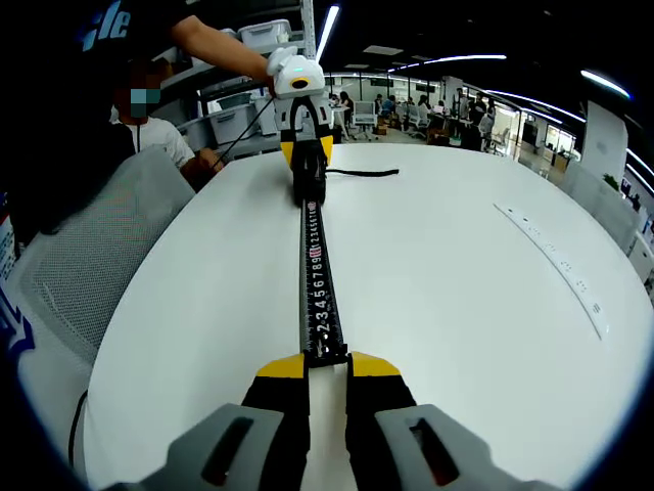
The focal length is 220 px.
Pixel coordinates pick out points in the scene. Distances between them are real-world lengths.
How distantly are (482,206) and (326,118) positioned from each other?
0.962 feet

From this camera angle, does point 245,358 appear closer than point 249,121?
Yes

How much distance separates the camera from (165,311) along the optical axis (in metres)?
0.16

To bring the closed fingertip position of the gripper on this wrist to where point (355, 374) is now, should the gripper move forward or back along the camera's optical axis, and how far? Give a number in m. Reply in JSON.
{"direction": "back", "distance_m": 0.042}

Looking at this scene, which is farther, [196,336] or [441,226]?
[441,226]

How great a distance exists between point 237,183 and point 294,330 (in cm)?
37.3

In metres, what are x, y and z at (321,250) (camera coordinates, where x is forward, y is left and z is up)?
(0.204, 0.009, 0.003)

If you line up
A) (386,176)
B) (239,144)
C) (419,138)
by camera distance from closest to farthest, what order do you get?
(386,176), (239,144), (419,138)

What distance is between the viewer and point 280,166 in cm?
47.5

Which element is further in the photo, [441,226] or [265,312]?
[441,226]

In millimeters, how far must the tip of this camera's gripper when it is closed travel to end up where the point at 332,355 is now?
8

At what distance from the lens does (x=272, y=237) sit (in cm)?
24.5

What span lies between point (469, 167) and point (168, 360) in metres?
0.69

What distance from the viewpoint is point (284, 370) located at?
85 millimetres

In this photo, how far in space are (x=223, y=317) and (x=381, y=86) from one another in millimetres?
6729

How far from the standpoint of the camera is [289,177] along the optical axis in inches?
15.86

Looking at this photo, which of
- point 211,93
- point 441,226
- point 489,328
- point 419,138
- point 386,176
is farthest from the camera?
point 419,138

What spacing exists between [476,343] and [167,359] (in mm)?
248

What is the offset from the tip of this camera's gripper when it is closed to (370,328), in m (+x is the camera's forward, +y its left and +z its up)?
(0.024, -0.025, 0.006)

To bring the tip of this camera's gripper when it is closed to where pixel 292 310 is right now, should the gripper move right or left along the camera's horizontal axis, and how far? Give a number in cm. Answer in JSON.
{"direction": "left", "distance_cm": 3.4}

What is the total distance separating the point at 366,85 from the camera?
470.6 cm

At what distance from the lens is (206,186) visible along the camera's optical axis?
43.3cm

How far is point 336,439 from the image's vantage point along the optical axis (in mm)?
90

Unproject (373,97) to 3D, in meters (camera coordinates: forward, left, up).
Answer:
(4.847, -1.203, 4.348)

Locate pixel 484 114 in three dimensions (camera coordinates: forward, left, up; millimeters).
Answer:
(3399, -3730, 3354)

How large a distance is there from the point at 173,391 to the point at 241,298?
0.10 m

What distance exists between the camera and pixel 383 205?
0.29 meters
